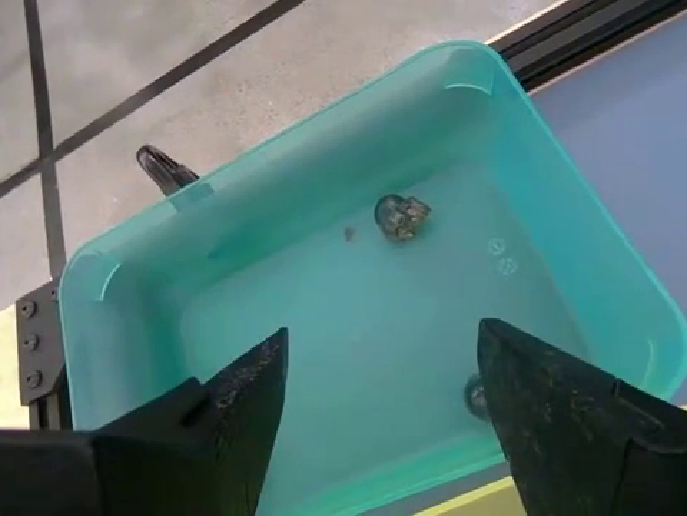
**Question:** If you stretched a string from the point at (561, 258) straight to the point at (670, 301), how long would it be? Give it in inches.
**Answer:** ~2.3 inches.

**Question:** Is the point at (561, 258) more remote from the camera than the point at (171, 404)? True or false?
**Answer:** True.

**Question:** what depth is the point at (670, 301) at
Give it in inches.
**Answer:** ~4.5 inches.

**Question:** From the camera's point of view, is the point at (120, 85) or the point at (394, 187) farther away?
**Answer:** The point at (120, 85).

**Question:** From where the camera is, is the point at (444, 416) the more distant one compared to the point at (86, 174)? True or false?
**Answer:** False.

